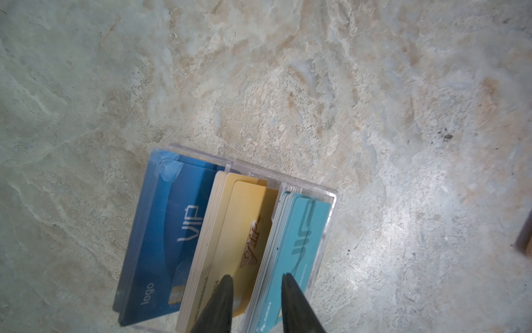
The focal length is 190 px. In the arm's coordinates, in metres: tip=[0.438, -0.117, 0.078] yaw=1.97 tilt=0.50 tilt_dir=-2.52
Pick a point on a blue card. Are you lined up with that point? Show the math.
Blue card: at (178, 177)
Where the gripper would land: (257, 269)
Gap right in the picture: about -0.040 m
Gap up in the picture: about 0.051 m
Picture right, in the arm's axes = (cos(yaw), sin(yaw)) = (cos(1.97), sin(1.97)) = (-0.389, 0.921)
Picture up, in the arm's axes = (-sin(yaw), cos(yaw)) = (-0.921, -0.389)
Move = gap right * picture right + gap up * picture up = -0.040 * (-0.389, 0.921) + 0.051 * (-0.921, -0.389) = (-0.031, -0.057) m
Target = tip + move = (0.438, -0.117) + (-0.031, -0.057) = (0.407, -0.174) m
Distance to move = sqrt((-0.031)^2 + (-0.057)^2) = 0.065 m
Lined up (within 0.02 m)? 0.065 >= 0.02, so no
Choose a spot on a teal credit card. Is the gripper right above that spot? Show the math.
Teal credit card: at (307, 215)
Where the gripper would land: (257, 269)
Gap right in the picture: about 0.033 m
Gap up in the picture: about 0.026 m
Picture right, in the arm's axes = (cos(yaw), sin(yaw)) = (cos(1.97), sin(1.97)) = (-0.389, 0.921)
Picture up, in the arm's axes = (-sin(yaw), cos(yaw)) = (-0.921, -0.389)
Move = gap right * picture right + gap up * picture up = 0.033 * (-0.389, 0.921) + 0.026 * (-0.921, -0.389) = (-0.037, 0.020) m
Target = tip + move = (0.438, -0.117) + (-0.037, 0.020) = (0.401, -0.097) m
Distance to move = sqrt((-0.037)^2 + 0.020^2) = 0.042 m
Lined up (within 0.02 m)? 0.042 >= 0.02, so no
